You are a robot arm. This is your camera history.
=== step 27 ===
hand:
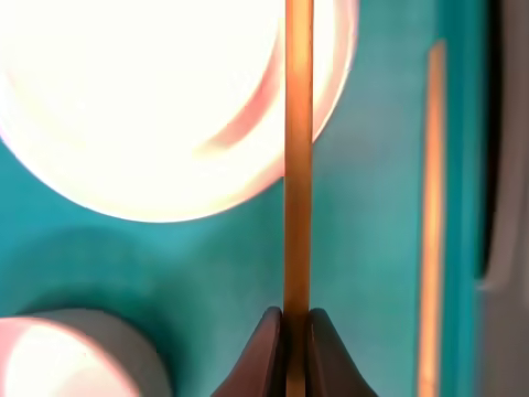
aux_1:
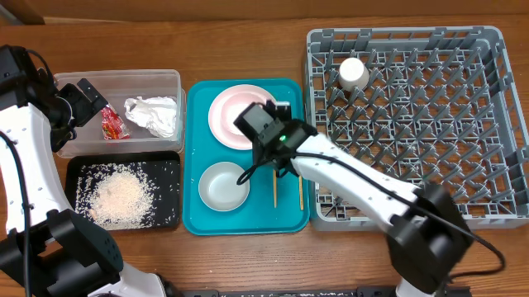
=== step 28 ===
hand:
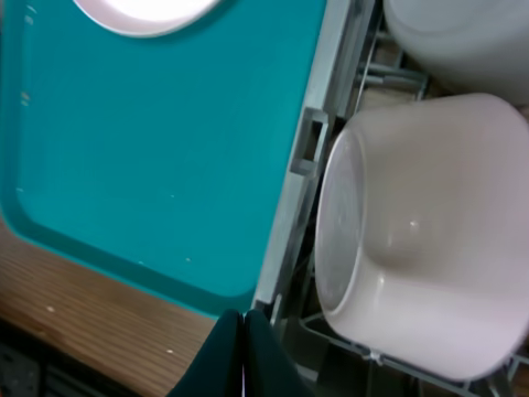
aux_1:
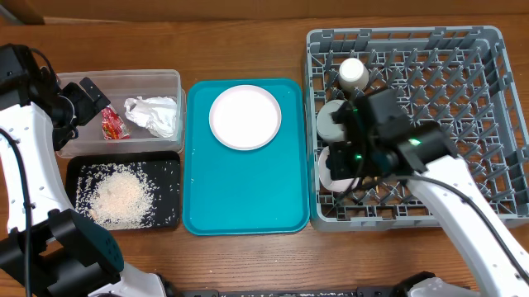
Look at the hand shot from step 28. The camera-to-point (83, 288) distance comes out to 34.5 cm.
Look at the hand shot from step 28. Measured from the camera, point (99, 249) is 33.0 cm away.
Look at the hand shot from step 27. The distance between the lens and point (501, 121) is 16.5 cm.
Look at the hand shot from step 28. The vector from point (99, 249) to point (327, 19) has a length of 28.4 cm.
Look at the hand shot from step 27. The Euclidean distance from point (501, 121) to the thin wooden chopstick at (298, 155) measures 14.2 cm.
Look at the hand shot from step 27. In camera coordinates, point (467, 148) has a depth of 16.6 cm.
